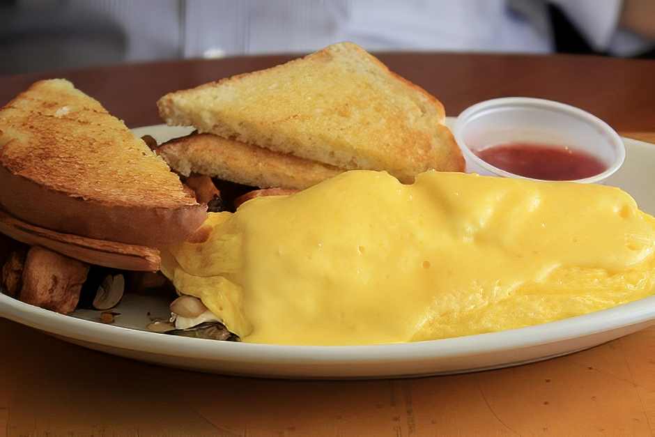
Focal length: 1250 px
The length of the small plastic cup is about seven centimetres.
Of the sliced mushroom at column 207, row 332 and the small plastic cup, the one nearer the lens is the sliced mushroom.
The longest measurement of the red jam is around five centimetres.
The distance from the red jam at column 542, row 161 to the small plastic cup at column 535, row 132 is three centimetres.
